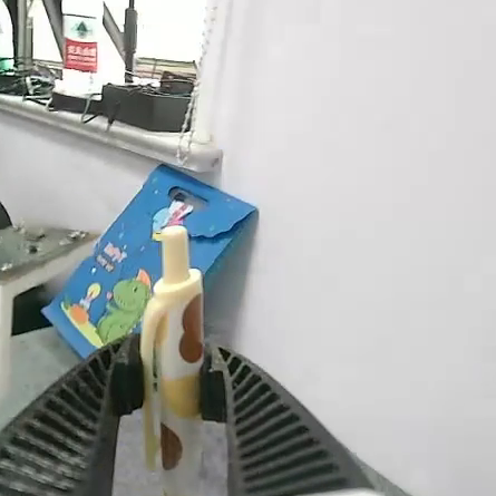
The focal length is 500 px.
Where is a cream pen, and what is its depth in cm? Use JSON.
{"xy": [172, 323], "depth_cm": 11.4}
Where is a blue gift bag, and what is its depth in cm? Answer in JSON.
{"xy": [100, 305], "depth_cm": 59.0}
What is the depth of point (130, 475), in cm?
45.4
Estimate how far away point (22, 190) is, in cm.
98.2
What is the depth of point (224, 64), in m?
0.550
